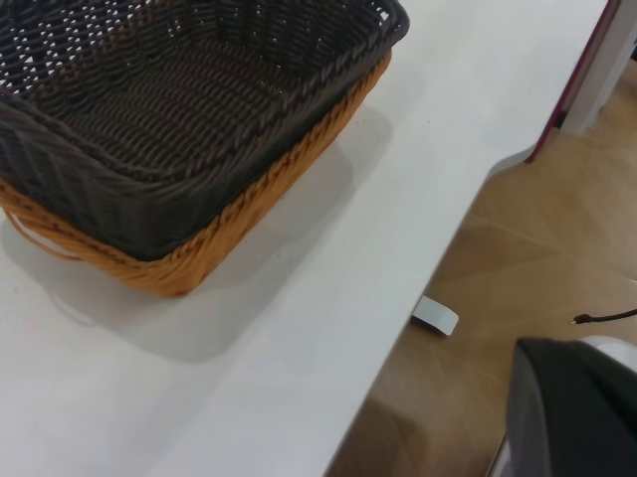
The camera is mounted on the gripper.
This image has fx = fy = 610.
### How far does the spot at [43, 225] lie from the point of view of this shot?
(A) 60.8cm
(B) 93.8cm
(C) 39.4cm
(C) 39.4cm

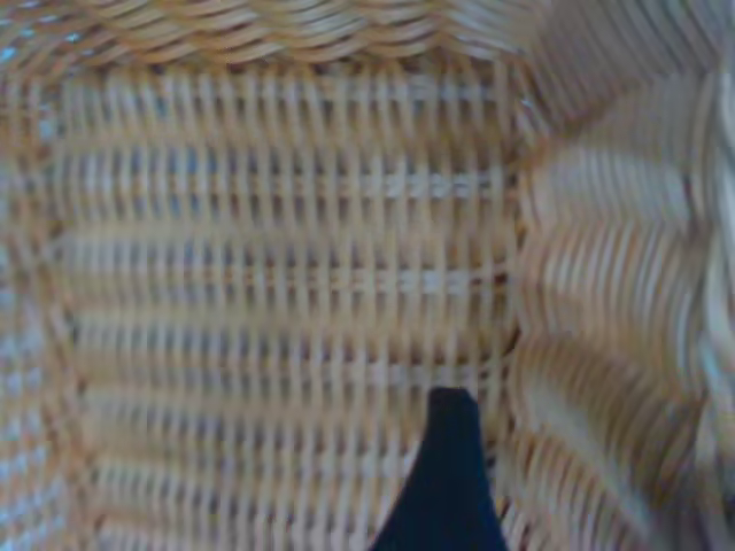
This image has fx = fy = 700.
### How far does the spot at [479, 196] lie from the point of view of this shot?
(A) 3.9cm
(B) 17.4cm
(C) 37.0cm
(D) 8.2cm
(B) 17.4cm

